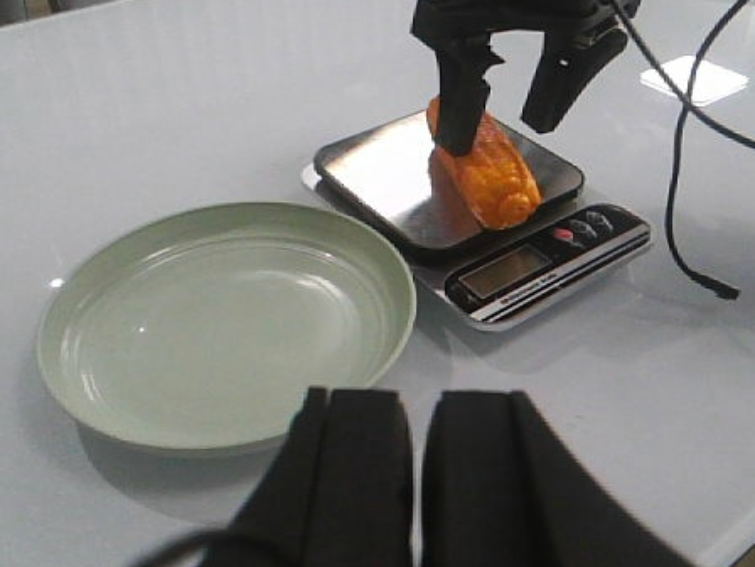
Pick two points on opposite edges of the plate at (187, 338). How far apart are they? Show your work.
True size ~ 19.2 cm
Edges: (38, 347), (414, 309)
Size in pixels = sqrt((414 - 38)**2 + (347 - 309)**2) = 378 px
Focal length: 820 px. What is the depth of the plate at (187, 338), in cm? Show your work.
Depth = focal length * true size / size in pixels = 820 * 19.2 / 378 = 41.7 cm
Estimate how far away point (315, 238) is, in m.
0.512
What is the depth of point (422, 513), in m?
0.098
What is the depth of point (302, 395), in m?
0.422
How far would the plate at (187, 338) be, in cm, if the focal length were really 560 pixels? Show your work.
Depth = focal length * true size / size in pixels = 560 * 19.2 / 378 = 28.4 cm
